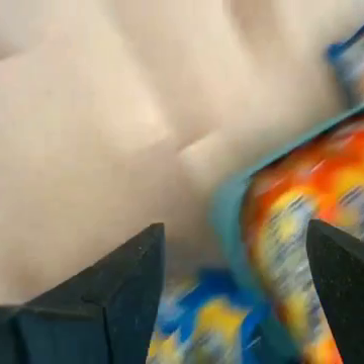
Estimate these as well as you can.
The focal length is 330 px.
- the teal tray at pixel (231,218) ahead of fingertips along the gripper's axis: 4.8 in.
